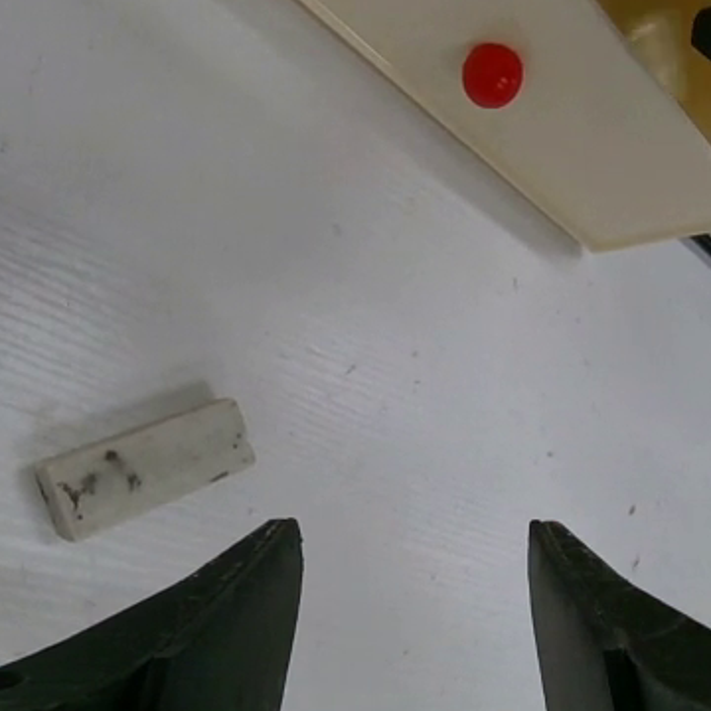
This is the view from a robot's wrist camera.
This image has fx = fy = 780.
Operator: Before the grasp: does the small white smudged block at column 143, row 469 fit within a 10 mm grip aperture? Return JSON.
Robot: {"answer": false}
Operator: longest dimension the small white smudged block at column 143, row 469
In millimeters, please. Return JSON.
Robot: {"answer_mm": 56}
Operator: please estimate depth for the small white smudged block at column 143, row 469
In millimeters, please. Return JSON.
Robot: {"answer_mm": 199}
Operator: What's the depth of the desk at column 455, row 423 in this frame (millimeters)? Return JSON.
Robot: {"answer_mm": 291}
